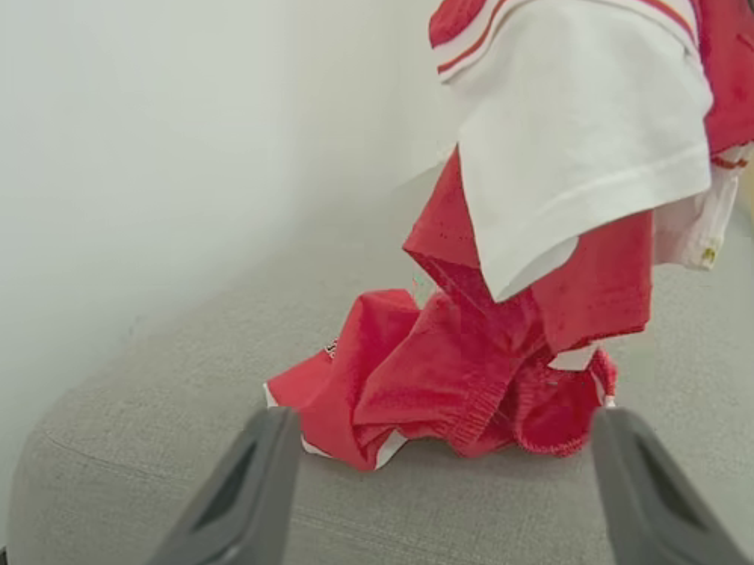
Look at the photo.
> is the white fabric at (585, 91) thinner than 8 in across
Return JSON.
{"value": true}
> What's the camera's distance to the white fabric at (585, 91)? [inches] Return JSON.
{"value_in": 10.6}
